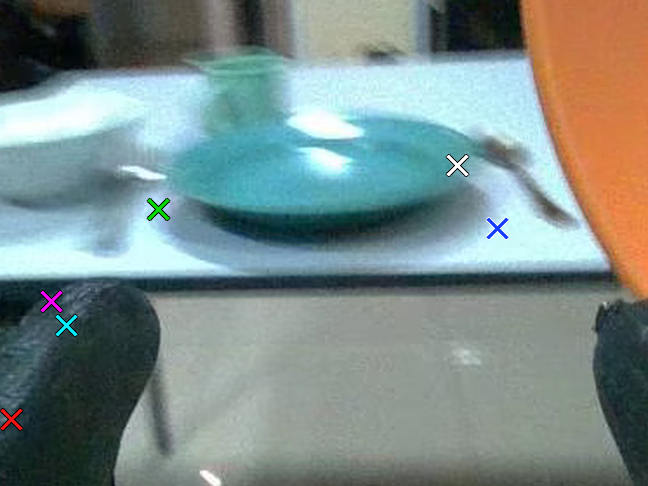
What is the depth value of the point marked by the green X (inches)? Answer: 20.9 inches
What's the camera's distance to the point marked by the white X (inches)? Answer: 20.8 inches
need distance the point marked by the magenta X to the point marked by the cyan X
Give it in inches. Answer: 0.3 inches
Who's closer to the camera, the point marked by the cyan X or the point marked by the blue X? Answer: The point marked by the cyan X
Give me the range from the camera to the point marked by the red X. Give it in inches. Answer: 2.5 inches
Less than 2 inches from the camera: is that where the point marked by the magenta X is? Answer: No
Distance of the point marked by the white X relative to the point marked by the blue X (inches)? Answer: 3.3 inches
